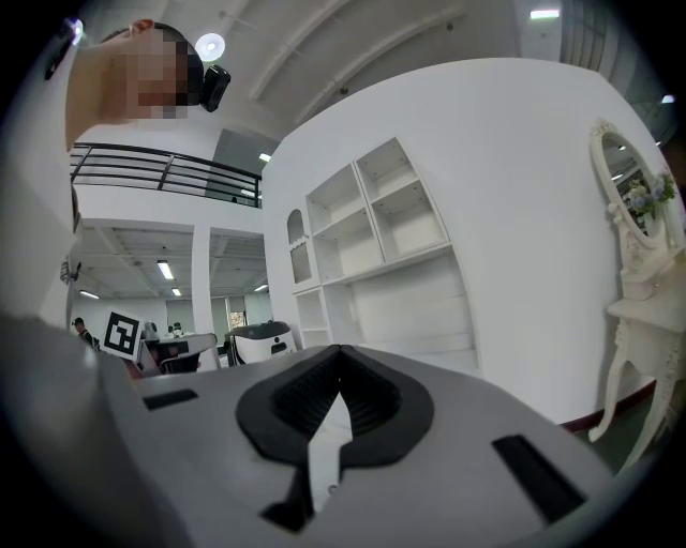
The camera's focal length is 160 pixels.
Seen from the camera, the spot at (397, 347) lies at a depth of 88.7cm.
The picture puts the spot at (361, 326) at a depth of 110.1cm.
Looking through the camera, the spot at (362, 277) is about 95.7cm away.
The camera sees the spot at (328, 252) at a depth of 107.7cm.
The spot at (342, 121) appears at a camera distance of 125.4cm.
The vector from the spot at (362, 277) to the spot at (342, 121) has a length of 153.5cm.
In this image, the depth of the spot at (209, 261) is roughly 276.8cm.
